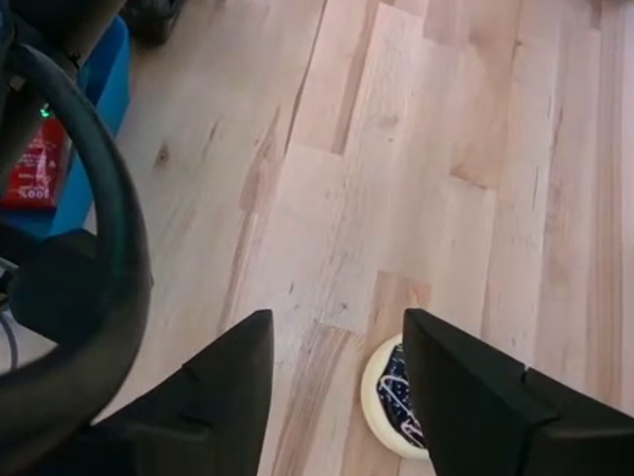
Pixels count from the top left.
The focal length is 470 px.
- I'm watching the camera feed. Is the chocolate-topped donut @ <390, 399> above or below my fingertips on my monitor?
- below
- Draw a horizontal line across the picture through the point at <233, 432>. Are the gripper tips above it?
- yes
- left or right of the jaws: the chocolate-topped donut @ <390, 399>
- right
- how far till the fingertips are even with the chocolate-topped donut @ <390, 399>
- 145 millimetres
